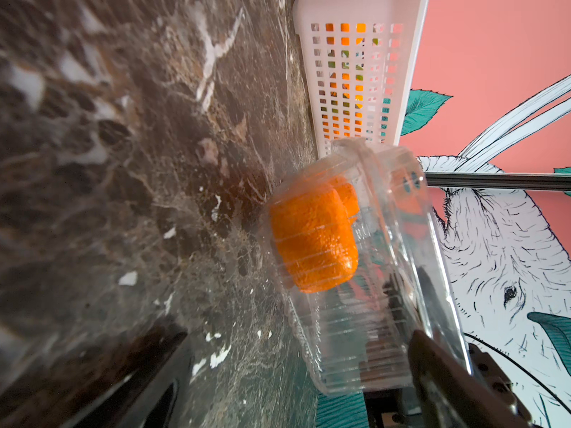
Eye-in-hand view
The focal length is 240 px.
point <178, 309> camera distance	0.102 m
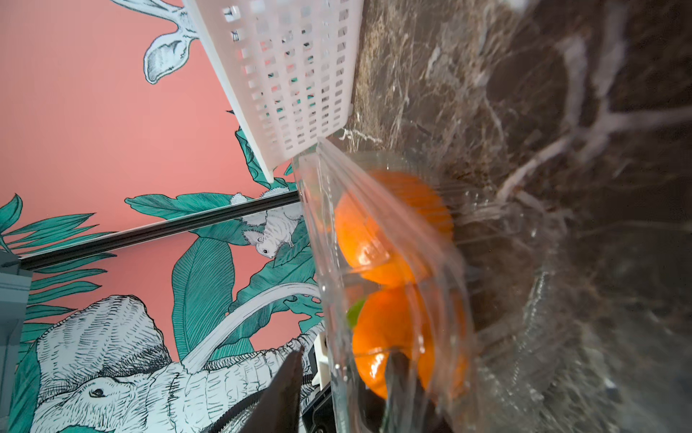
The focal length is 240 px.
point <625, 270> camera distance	0.067 m
